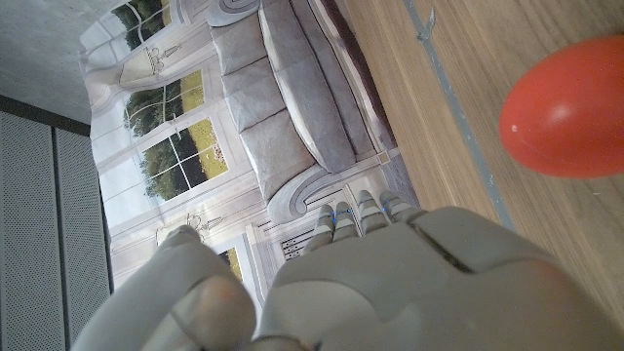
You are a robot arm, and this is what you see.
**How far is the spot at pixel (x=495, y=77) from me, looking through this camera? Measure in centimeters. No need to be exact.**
It's 19 cm away.

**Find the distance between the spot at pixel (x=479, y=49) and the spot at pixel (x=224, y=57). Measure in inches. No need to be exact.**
25 in or so.

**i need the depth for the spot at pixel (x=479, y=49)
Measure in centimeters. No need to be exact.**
It's roughly 19 cm from the lens.

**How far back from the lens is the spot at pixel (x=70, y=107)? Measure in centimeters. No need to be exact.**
Maybe 109 cm.

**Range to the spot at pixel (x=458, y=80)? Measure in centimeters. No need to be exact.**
Roughly 23 cm.

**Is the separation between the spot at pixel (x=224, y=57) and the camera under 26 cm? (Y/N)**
N

